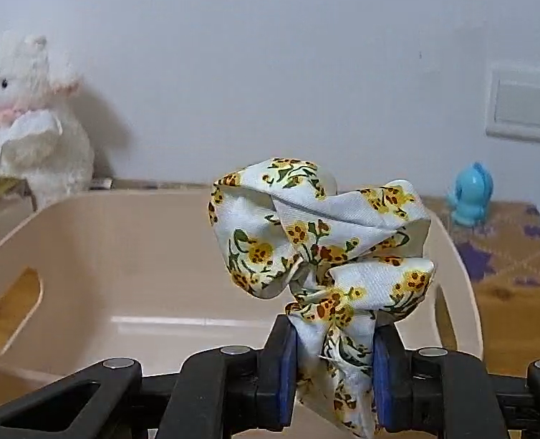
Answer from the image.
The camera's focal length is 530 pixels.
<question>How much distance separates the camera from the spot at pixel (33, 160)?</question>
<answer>approximately 612 mm</answer>
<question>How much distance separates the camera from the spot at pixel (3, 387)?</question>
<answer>approximately 238 mm</answer>
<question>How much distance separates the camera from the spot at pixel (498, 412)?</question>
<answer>approximately 72 mm</answer>
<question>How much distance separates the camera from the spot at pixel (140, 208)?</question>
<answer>approximately 415 mm</answer>
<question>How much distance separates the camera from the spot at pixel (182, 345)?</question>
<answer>approximately 422 mm</answer>
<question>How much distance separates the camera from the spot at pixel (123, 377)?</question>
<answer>approximately 89 mm</answer>
